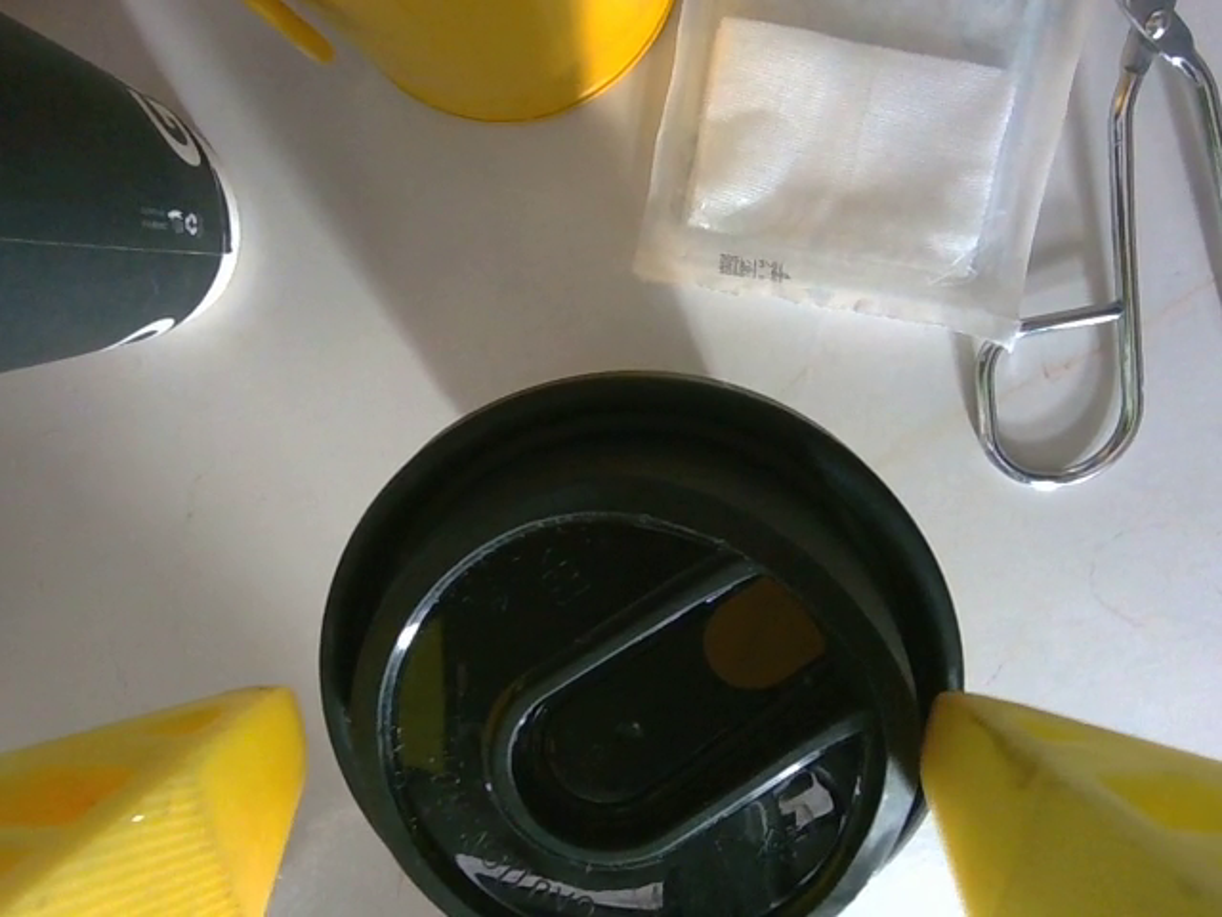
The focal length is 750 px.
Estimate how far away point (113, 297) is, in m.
0.158
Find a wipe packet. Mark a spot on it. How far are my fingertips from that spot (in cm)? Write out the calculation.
Where the fingertips would meet: at (617, 726), depth ≈ 9.4 cm
Wipe packet: at (860, 153), depth ≈ 18.4 cm
Forward = object depth - fingertip depth = 18.4 - 9.4 = 9.0 cm
Right of the fingertips ≈ 6.1 cm
Down from the fingertips ≈ -10.9 cm
Total distance = √(forward² + right² + down²) = √(9.0² + 6.1² + (-10.9)²) = 15.4 cm
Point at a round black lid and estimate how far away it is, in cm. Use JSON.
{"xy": [640, 660], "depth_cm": 10.1}
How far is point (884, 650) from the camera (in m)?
0.089
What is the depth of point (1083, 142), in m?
0.180
